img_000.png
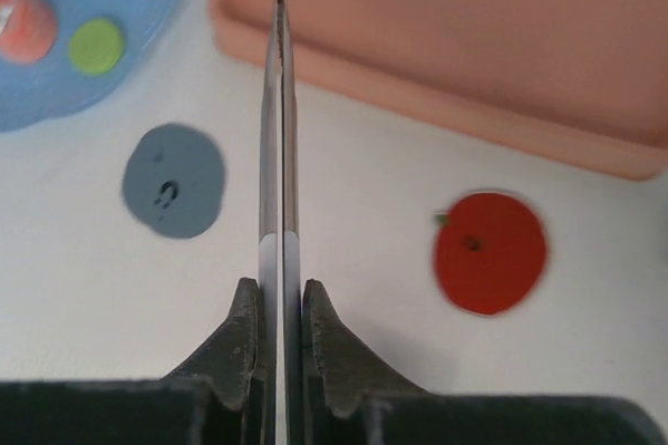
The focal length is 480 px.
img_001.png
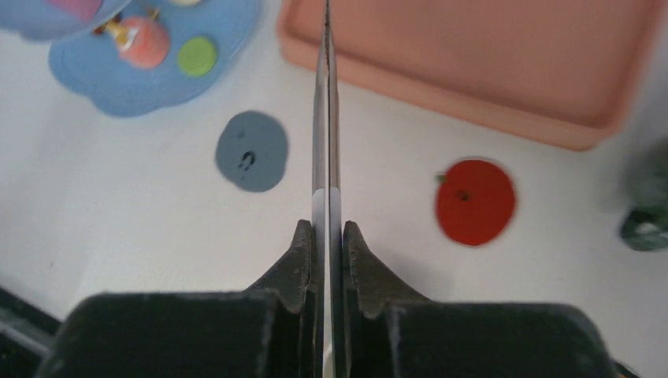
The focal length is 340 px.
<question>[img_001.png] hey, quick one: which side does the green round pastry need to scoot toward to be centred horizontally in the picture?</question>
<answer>right</answer>
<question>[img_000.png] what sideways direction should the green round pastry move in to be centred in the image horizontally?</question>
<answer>right</answer>
